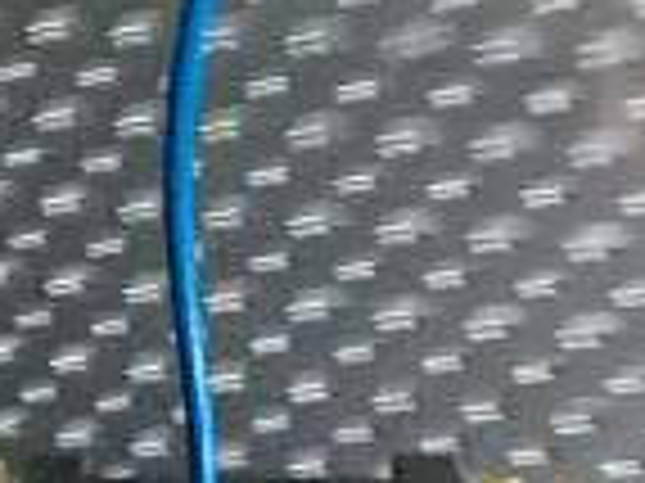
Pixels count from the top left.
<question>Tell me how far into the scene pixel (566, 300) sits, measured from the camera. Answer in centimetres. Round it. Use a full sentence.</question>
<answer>The depth of pixel (566, 300) is 30 cm.</answer>
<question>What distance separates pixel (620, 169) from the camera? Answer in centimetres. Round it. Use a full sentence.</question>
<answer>Looking through the camera, pixel (620, 169) is about 29 cm away.</answer>
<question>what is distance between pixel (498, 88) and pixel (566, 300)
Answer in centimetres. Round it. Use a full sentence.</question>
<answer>Measured point to point, pixel (498, 88) and pixel (566, 300) are 5 cm apart.</answer>
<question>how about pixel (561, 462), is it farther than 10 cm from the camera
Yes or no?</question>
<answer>yes</answer>
